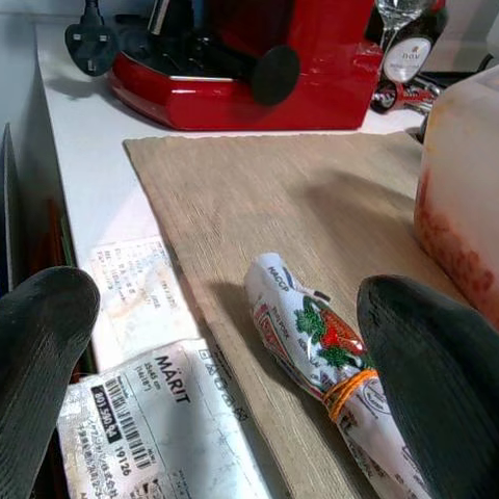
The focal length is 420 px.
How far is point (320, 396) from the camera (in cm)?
16.4
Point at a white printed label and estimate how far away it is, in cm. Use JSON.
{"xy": [405, 59], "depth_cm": 52.5}
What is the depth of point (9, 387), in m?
0.06
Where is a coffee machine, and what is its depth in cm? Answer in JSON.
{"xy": [209, 64], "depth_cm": 40.7}
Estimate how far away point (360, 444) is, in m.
0.15
